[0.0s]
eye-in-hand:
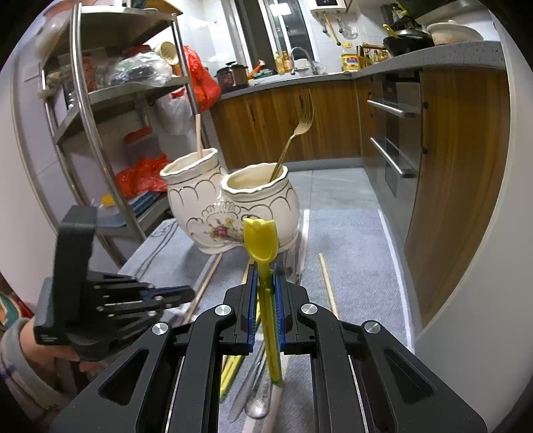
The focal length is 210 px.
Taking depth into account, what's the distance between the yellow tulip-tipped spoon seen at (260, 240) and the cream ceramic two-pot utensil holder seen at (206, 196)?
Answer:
154 millimeters.
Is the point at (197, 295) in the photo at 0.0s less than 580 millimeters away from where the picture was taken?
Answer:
Yes.
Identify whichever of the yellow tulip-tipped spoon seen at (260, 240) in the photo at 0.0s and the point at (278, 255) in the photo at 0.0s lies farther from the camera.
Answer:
The point at (278, 255) in the photo at 0.0s.
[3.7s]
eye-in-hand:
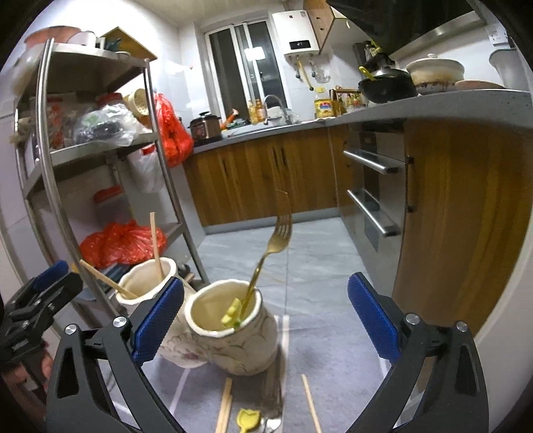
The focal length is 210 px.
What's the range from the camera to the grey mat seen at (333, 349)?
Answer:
204 millimeters.
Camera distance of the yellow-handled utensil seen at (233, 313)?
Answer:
141 millimeters.
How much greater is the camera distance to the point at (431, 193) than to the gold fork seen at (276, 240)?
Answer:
149 millimeters.
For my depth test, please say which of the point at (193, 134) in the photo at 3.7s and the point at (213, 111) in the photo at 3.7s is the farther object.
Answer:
The point at (213, 111) in the photo at 3.7s.
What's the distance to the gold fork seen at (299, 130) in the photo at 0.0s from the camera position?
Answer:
230 millimeters.
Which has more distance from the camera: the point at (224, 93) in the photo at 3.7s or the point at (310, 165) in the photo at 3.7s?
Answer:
The point at (224, 93) in the photo at 3.7s.
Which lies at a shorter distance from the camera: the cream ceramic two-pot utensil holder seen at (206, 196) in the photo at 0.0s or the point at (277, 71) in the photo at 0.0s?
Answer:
The cream ceramic two-pot utensil holder seen at (206, 196) in the photo at 0.0s.
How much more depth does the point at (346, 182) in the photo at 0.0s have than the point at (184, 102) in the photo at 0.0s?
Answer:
500 millimeters.
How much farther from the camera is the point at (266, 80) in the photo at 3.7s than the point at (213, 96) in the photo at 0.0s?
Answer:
527 millimeters.
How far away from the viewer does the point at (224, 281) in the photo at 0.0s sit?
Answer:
245 millimeters.
